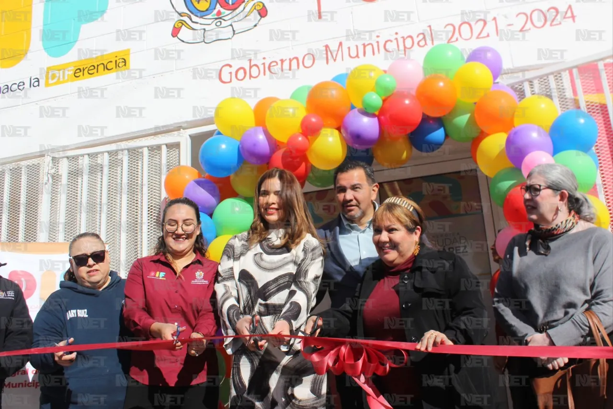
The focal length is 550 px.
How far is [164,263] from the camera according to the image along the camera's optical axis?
2836mm

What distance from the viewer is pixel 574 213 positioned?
2533 mm

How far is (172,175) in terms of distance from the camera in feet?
13.3

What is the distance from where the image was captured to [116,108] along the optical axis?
5094mm

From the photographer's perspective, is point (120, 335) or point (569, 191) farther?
point (120, 335)

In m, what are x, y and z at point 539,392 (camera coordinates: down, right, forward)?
(0.81, 1.00, 2.35)

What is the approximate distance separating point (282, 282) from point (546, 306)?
1.18 meters

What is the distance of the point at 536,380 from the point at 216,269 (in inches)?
63.5

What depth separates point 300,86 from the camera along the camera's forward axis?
14.9 feet

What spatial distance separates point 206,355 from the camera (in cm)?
275

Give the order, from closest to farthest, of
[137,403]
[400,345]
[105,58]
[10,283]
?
[400,345]
[137,403]
[10,283]
[105,58]

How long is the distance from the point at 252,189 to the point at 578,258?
2.13m

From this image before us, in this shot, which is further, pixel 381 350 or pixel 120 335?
pixel 120 335

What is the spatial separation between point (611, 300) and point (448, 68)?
1.75m

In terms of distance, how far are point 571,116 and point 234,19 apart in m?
3.04

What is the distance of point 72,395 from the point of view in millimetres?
2836

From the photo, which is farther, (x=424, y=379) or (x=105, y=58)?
(x=105, y=58)

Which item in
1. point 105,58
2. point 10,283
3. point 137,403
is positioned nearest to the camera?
point 137,403

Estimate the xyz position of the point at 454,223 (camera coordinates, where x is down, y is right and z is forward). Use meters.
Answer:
(0.15, 1.19, 4.39)

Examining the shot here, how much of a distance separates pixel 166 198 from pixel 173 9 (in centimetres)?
192

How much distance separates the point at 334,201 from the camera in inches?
189

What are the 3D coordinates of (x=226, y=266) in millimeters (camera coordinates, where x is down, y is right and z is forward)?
(301, -388, 2643)

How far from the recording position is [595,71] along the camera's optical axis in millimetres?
3572
